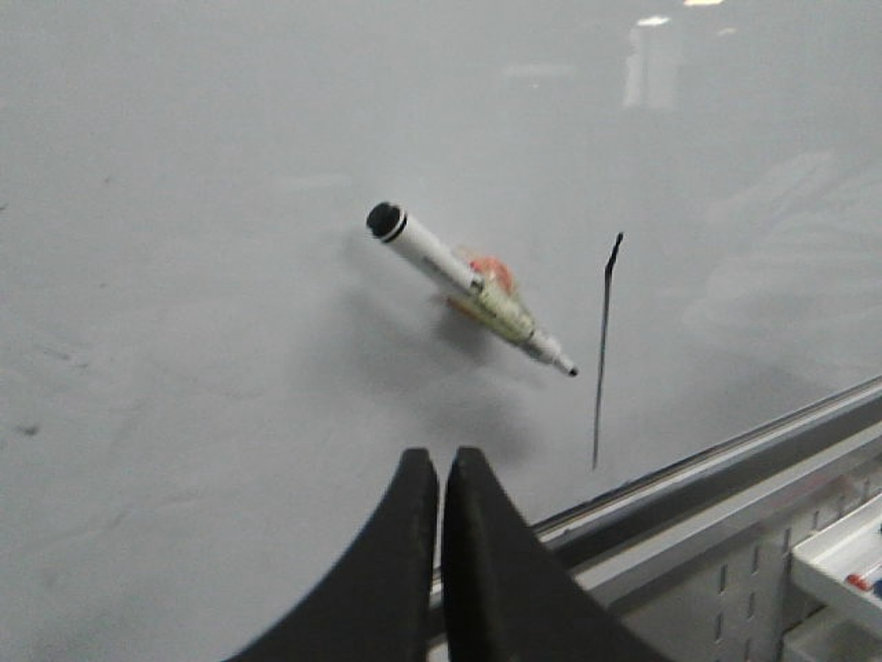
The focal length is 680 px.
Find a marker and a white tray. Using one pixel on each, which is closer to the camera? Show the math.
Marker: at (476, 293), depth ≈ 27.5 cm
White tray: at (846, 548), depth ≈ 55.8 cm
Depths: 27.5 < 55.8
Closer: marker
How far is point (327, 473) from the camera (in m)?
0.283
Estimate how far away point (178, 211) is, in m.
0.230
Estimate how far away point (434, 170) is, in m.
0.283
